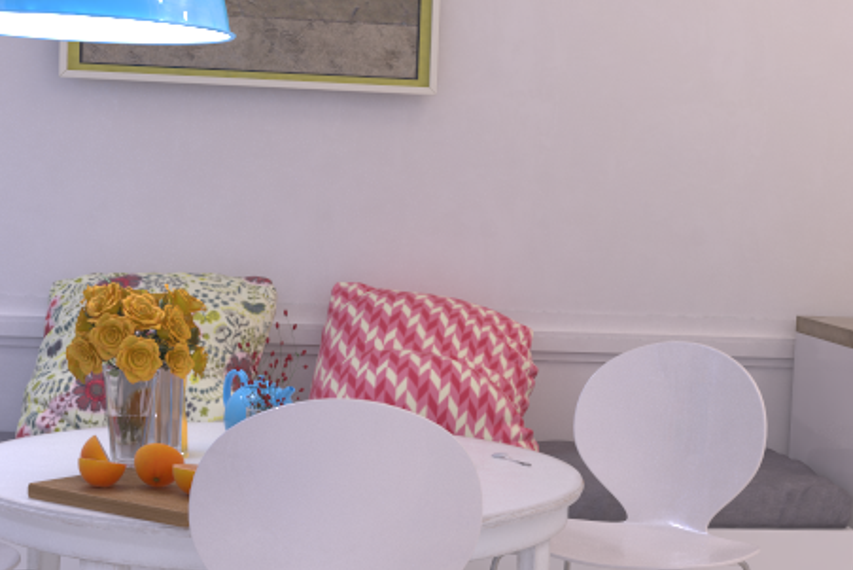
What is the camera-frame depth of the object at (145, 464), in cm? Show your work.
Edge pixels: (78, 460), (191, 471)
True size parallel to the image plane ~ 18.3 cm
Apparent size = sqrt((191 - 78)**2 + (471 - 460)**2) = 114 px
Focal length ~ 1680 px
Distance from the camera = focal length * true size / apparent size = 1680 * 18.3 / 114 = 269.7 cm
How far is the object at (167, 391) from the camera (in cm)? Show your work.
Edge pixels: (181, 342), (176, 449)
True size parallel to the image plane ~ 20.2 cm
Apparent size = sqrt((181 - 176)**2 + (449 - 342)**2) = 107 px
Distance from the camera = focal length * true size / apparent size = 1680 * 20.2 / 107 = 317.2 cm
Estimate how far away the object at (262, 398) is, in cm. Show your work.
Edge pixels: (222, 398), (295, 397)
True size parallel to the image plane ~ 14.1 cm
Apparent size = sqrt((295 - 222)**2 + (398 - 397)**2) = 73 px
Distance from the camera = focal length * true size / apparent size = 1680 * 14.1 / 73 = 324.5 cm
